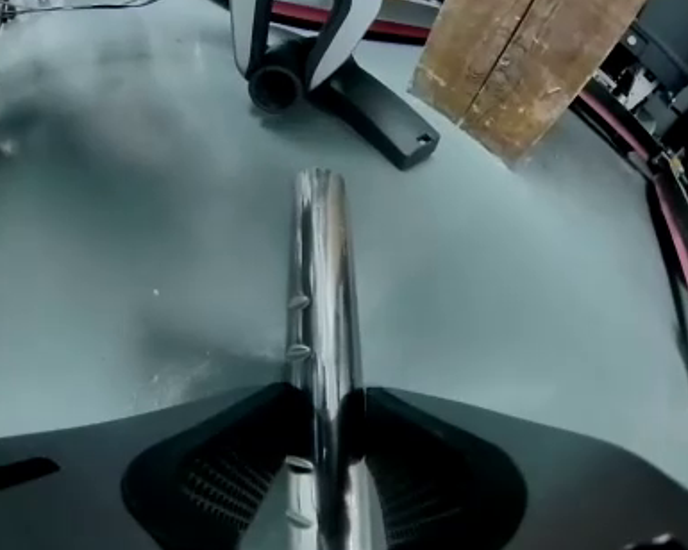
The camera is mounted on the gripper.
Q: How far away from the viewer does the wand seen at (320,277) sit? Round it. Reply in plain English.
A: The distance between the camera and the wand seen at (320,277) comes out to 12cm.
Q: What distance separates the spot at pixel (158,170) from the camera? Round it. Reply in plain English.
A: In this image, the depth of the spot at pixel (158,170) is roughly 15cm.
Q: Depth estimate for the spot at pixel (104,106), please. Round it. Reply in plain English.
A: Measured from the camera, the spot at pixel (104,106) is 17cm away.
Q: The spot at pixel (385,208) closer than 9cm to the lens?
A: No.
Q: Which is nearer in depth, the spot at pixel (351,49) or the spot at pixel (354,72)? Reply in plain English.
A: Looking at the spot at pixel (351,49) and the spot at pixel (354,72), the camera sits closer to the spot at pixel (351,49).
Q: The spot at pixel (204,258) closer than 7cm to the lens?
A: No.
